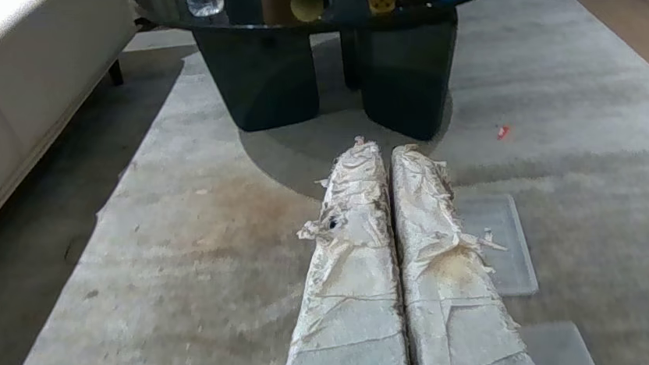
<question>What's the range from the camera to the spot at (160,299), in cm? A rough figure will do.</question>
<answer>99 cm</answer>
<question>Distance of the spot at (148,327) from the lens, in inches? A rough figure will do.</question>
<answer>37 in</answer>
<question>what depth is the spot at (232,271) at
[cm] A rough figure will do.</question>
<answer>102 cm</answer>
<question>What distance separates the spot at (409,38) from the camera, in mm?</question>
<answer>1119 mm</answer>
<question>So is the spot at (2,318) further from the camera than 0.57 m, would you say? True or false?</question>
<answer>true</answer>
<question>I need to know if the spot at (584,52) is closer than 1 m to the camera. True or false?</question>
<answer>false</answer>
